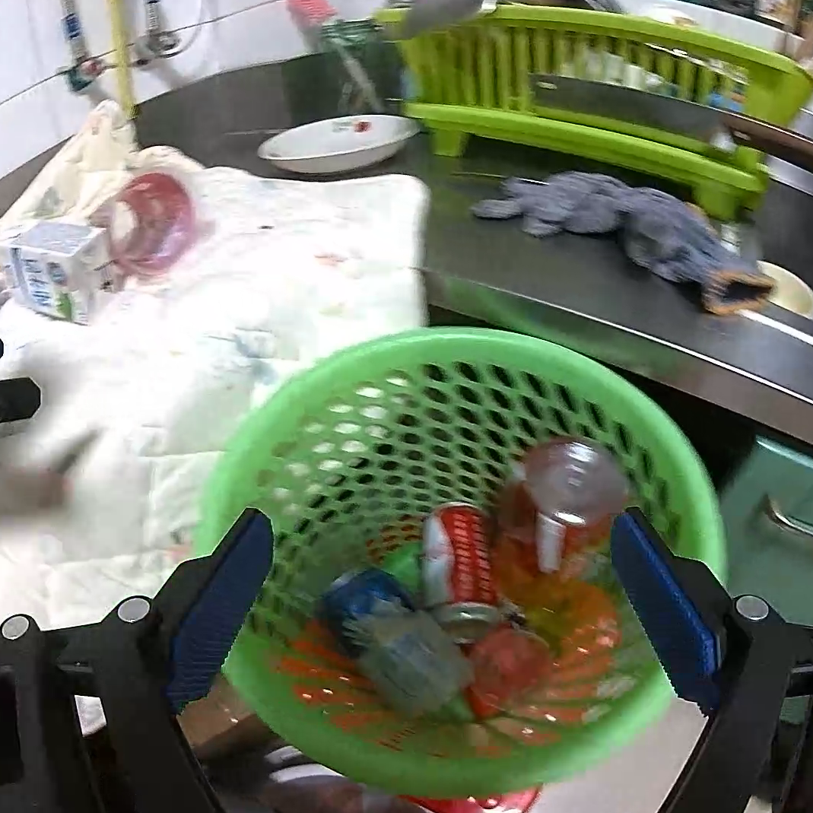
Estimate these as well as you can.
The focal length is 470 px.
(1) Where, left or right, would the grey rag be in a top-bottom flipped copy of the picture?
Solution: Right.
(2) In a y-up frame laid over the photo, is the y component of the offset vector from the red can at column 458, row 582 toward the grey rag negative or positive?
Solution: Positive.
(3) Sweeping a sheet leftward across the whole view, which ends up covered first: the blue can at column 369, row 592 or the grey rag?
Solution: The grey rag.
